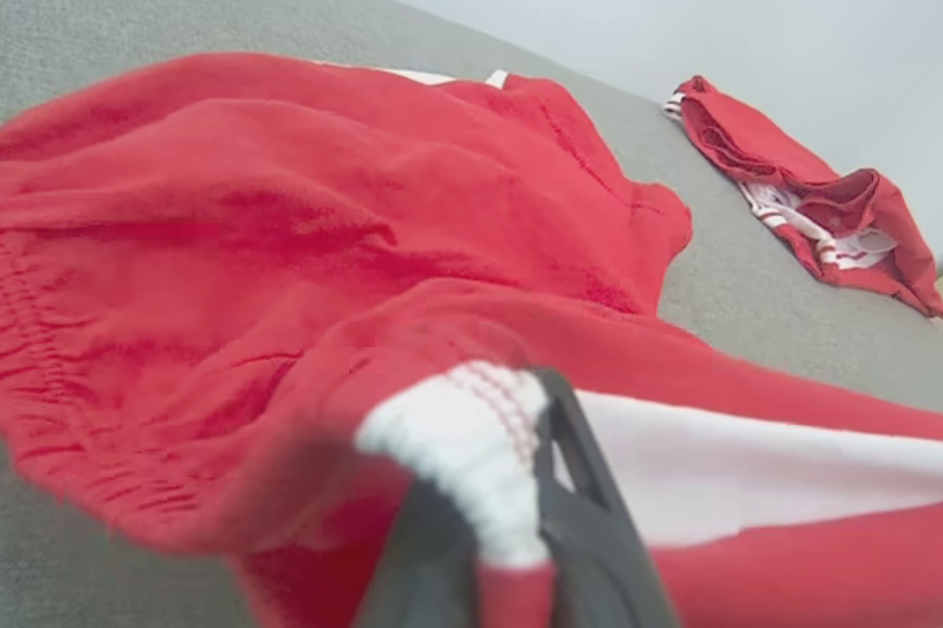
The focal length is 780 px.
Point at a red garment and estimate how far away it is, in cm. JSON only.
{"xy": [836, 215], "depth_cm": 51.0}
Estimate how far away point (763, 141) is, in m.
0.58
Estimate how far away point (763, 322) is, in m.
0.40
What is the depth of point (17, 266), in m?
0.16
